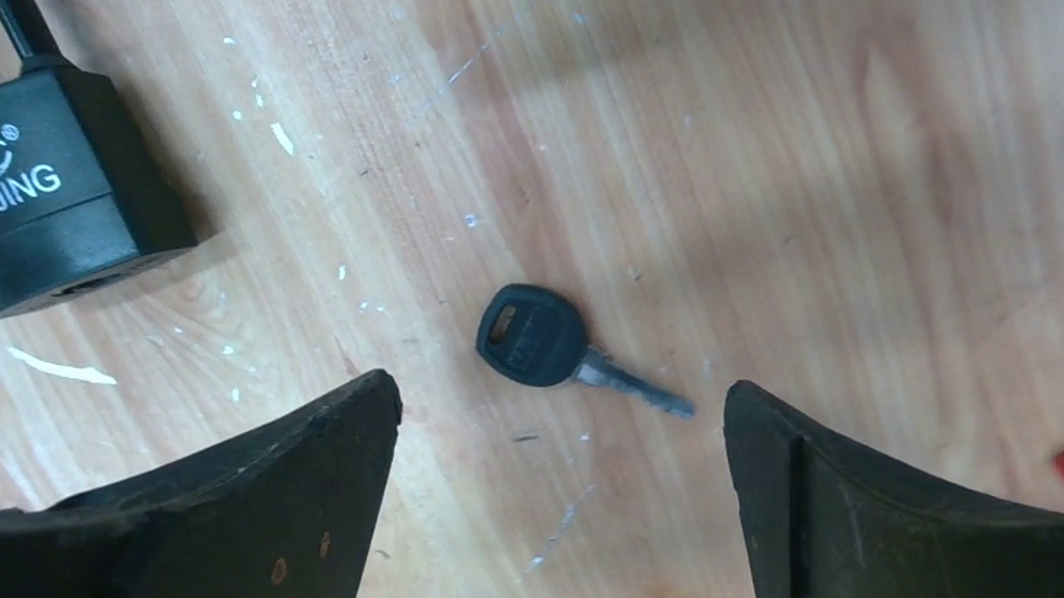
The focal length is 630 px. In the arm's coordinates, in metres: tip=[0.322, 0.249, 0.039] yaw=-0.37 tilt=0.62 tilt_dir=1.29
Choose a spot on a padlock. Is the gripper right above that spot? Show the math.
Padlock: pixel (82, 221)
Going straight down, the gripper lands at: (566, 361)
Offset right in the picture ≈ -0.114 m
Offset up in the picture ≈ 0.039 m
Picture right, in the arm's axes = (cos(yaw), sin(yaw)) = (cos(-0.37), sin(-0.37)) = (0.932, -0.362)
Picture up, in the arm's axes = (-sin(yaw), cos(yaw)) = (0.362, 0.932)
Move = offset right × picture right + offset up × picture up = -0.114 × (0.932, -0.362) + 0.039 × (0.362, 0.932) = (-0.092, 0.078) m
Goal = tip + move = (0.322, 0.249) + (-0.092, 0.078) = (0.230, 0.327) m
Length of the move = √((-0.092)² + 0.078²) = 0.121 m
Lined up (within 0.02 m)? 0.121 ≥ 0.02, so no
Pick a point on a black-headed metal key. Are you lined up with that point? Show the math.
Black-headed metal key: pixel (536, 347)
Going straight down, the gripper lands at: (566, 361)
Offset right in the picture ≈ -0.008 m
Offset up in the picture ≈ 0.003 m
Picture right, in the arm's axes = (cos(yaw), sin(yaw)) = (cos(-0.37), sin(-0.37)) = (0.932, -0.362)
Picture up, in the arm's axes = (-sin(yaw), cos(yaw)) = (0.362, 0.932)
Move = offset right × picture right + offset up × picture up = -0.008 × (0.932, -0.362) + 0.003 × (0.362, 0.932) = (-0.006, 0.006) m
Goal = tip + move = (0.322, 0.249) + (-0.006, 0.006) = (0.316, 0.255) m
Length of the move = √((-0.006)² + 0.006²) = 0.008 m
Lined up (within 0.02 m)? 0.008 < 0.02, so yes
